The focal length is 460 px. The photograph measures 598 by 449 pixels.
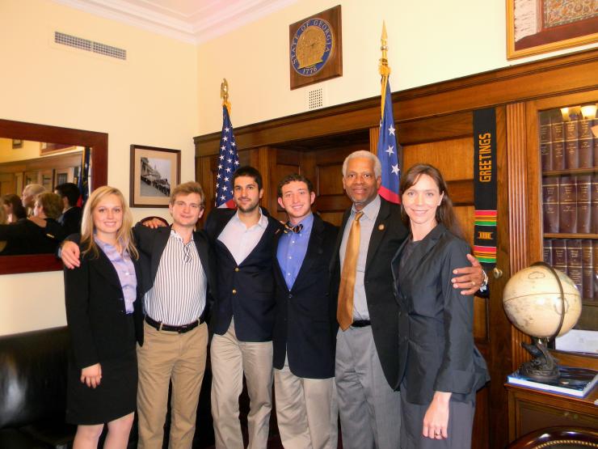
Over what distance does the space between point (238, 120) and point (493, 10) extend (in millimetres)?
2227

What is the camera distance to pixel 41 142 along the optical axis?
135 inches

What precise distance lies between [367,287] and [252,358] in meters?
0.84

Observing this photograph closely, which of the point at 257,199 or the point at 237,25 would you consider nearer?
the point at 257,199

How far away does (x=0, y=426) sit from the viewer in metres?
2.59

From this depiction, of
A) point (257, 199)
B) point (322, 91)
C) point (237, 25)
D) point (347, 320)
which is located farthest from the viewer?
point (237, 25)

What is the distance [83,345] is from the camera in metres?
2.09

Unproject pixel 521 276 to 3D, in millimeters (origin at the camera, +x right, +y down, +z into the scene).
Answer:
(994, 231, 2047)

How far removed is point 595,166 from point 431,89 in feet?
3.28

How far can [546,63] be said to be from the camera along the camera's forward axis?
7.57ft

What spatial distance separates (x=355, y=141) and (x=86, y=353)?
2404mm

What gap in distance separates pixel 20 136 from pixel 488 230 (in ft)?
10.6

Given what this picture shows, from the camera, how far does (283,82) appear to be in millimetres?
3709

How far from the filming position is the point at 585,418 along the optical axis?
1.88 metres

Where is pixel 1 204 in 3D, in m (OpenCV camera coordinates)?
(-2.05, -0.14, 3.15)

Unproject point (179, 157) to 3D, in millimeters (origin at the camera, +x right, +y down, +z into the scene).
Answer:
(-1119, -630, 4305)

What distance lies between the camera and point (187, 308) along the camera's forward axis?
8.12 ft

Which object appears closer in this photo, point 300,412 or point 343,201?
point 300,412

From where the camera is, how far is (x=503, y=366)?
2490mm

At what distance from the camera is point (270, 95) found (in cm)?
380

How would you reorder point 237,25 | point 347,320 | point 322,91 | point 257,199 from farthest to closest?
1. point 237,25
2. point 322,91
3. point 257,199
4. point 347,320

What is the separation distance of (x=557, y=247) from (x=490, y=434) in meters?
1.10

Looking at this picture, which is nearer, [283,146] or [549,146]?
[549,146]
